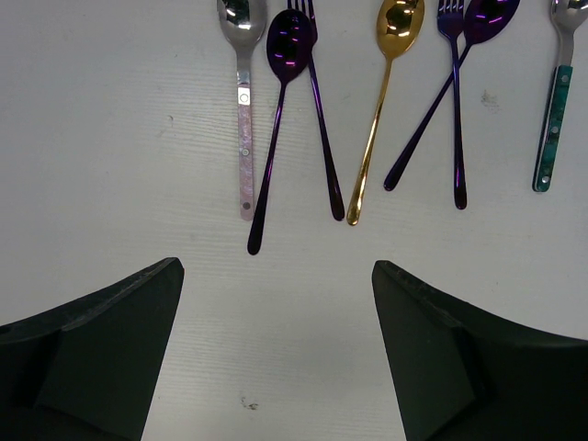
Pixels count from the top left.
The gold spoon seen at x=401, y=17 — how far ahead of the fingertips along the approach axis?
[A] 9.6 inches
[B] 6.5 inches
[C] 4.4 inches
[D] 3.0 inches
[A]
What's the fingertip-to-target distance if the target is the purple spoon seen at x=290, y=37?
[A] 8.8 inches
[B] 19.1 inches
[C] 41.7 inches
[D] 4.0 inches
[A]
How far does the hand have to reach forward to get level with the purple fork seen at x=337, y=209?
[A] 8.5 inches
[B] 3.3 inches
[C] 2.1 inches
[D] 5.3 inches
[D]
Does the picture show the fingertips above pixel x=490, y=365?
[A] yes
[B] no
[A]
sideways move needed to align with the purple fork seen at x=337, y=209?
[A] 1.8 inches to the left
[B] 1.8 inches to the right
[B]
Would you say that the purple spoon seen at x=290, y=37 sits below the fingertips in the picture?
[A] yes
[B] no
[B]
